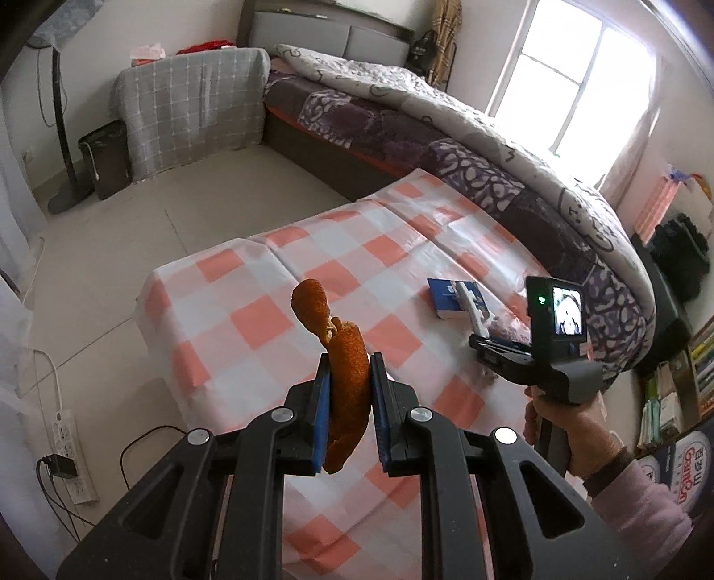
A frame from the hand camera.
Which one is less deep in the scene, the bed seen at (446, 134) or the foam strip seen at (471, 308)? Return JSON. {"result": "foam strip"}
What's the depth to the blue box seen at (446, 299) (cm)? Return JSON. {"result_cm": 36.6}
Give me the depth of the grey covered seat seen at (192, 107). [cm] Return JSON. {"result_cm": 79.4}
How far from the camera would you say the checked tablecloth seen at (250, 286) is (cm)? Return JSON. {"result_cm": 32.9}
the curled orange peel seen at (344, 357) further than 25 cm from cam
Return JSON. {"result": false}
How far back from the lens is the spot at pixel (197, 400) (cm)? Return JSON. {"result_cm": 23.6}
